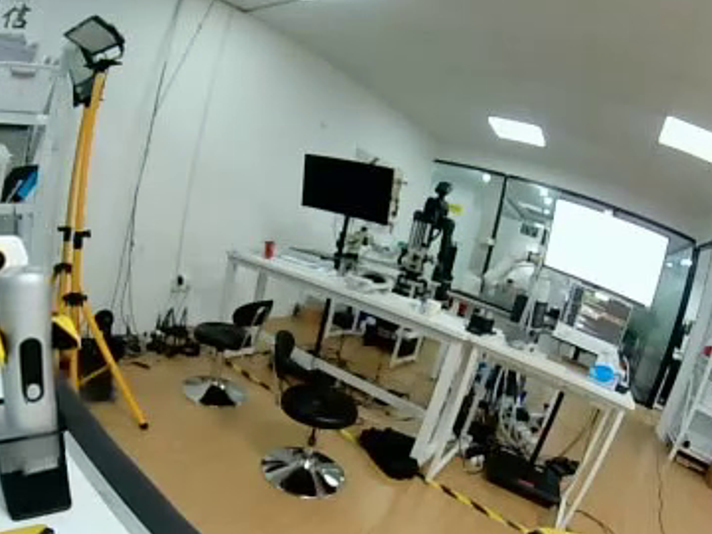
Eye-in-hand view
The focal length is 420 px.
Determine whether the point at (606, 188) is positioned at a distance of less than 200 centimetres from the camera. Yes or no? No
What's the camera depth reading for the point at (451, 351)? 179 centimetres
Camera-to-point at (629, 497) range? 199 centimetres
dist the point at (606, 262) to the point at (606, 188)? 400 centimetres
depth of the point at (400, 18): 271 centimetres
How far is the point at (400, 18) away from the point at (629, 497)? 360 centimetres
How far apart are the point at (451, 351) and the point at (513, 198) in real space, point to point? 440 centimetres
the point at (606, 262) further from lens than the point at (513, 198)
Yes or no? No
